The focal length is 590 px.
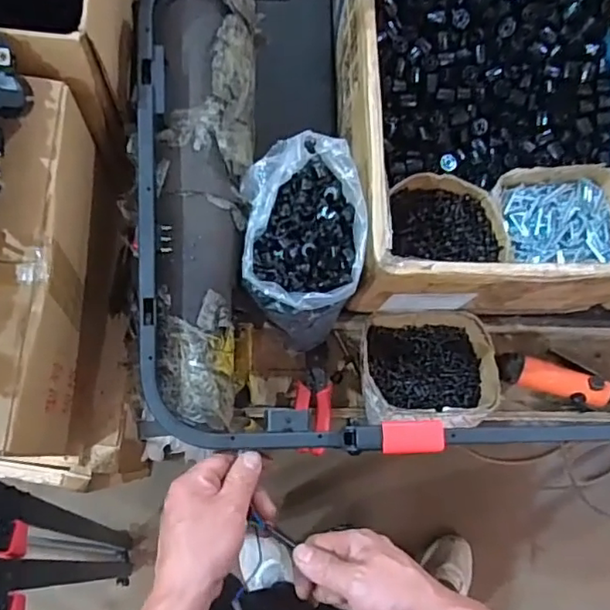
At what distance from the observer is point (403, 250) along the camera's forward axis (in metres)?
0.77

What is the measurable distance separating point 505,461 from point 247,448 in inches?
40.73

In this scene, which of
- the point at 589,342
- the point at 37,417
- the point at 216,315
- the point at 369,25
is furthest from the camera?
the point at 589,342

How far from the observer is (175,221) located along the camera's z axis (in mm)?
592

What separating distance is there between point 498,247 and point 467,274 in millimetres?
136

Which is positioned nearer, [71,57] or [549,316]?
[71,57]

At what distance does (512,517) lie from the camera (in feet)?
4.62

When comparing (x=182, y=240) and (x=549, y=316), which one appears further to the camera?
(x=549, y=316)

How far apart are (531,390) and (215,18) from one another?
59.7 cm

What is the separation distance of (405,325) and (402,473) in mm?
711

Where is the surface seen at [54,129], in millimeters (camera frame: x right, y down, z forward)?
(-225, -153, 533)

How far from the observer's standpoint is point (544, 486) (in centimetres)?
139.4

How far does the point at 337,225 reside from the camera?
0.63m

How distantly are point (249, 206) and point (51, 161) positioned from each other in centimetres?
20.0

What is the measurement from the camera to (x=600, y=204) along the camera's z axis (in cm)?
79.6

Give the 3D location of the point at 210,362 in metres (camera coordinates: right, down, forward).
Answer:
(-0.094, 0.059, 0.572)

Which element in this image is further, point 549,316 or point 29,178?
point 549,316

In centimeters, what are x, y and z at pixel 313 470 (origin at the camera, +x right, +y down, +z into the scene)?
(1.7, 38.3, 131.7)

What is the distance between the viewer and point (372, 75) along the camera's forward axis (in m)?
0.67

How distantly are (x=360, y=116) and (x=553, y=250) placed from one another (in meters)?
0.30

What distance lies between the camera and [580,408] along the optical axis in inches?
31.91

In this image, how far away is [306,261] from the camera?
628 mm

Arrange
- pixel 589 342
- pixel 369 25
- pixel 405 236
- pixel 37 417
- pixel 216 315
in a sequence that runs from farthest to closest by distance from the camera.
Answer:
pixel 589 342
pixel 405 236
pixel 369 25
pixel 216 315
pixel 37 417
